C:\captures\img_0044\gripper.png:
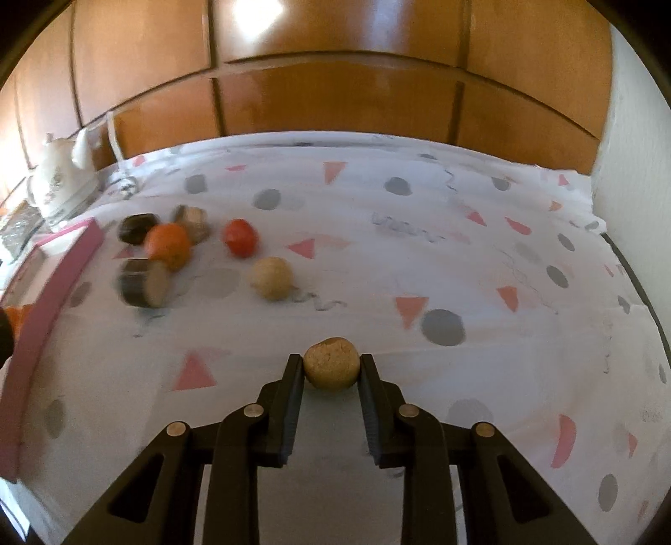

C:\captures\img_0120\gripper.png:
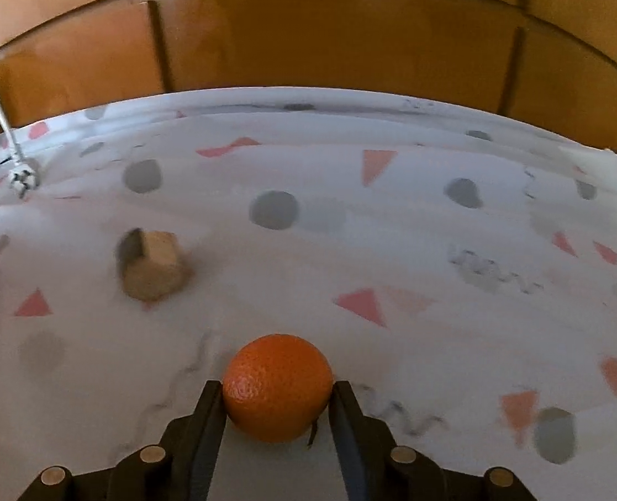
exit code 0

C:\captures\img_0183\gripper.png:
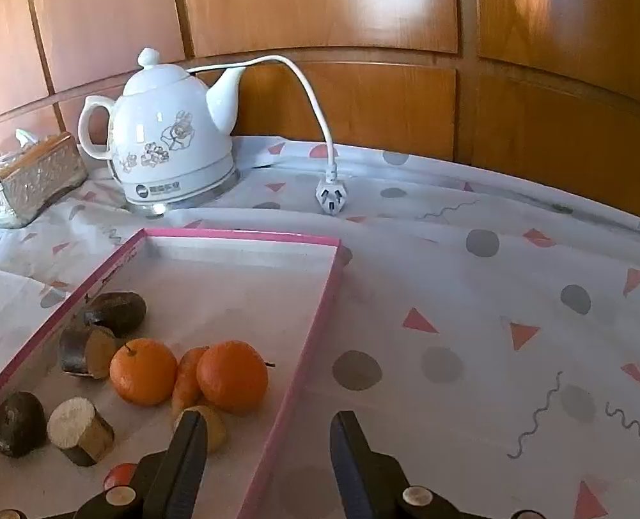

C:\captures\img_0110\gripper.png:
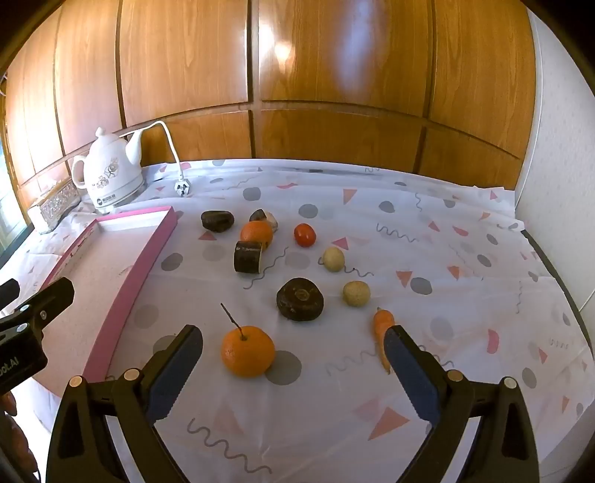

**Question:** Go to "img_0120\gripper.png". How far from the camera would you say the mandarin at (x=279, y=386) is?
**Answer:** 94 mm

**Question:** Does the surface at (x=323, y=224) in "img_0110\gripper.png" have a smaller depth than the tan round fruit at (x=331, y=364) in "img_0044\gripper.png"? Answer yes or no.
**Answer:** no

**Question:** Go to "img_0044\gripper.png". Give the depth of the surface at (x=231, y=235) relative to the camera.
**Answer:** 180 mm

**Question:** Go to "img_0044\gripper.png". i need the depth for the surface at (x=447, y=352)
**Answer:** 137 mm

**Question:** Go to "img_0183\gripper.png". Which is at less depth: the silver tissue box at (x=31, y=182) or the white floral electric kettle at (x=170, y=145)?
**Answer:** the white floral electric kettle

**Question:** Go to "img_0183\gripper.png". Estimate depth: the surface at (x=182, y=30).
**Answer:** 491 mm

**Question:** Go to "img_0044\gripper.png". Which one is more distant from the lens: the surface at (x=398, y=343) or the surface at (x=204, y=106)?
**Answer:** the surface at (x=204, y=106)

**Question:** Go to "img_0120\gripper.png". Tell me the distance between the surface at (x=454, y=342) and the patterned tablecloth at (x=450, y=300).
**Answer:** 26 mm

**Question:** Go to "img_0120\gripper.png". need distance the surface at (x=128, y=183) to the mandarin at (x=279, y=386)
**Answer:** 194 mm

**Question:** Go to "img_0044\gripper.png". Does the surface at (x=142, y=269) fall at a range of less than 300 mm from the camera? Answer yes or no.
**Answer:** yes

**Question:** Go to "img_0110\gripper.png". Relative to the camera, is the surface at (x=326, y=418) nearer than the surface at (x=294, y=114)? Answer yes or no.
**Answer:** yes

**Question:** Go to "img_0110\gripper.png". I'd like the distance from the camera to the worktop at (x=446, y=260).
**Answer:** 274 mm

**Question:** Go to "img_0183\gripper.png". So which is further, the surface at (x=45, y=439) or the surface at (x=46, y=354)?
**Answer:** the surface at (x=46, y=354)

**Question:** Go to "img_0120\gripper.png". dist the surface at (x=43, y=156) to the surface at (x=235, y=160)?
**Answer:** 268 mm

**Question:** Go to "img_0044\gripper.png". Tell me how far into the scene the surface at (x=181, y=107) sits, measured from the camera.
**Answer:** 308 mm

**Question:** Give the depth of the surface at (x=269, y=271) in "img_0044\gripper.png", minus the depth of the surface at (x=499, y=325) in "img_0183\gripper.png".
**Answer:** -110 mm

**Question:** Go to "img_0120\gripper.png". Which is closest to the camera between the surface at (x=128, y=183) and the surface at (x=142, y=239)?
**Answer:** the surface at (x=142, y=239)

